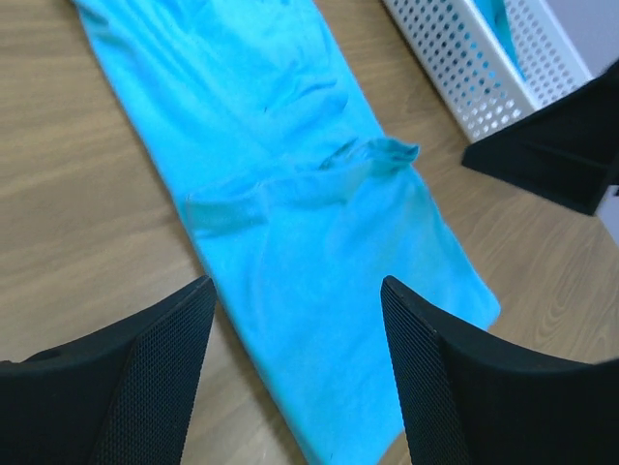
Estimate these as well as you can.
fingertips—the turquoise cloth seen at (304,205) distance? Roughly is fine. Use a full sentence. From the fingertips, the distance to the turquoise cloth seen at (304,205) comes to 0.12 metres.
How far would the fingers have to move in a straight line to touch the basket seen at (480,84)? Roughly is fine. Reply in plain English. Straight-line range from the fingertips to the basket seen at (480,84): 0.35 metres.
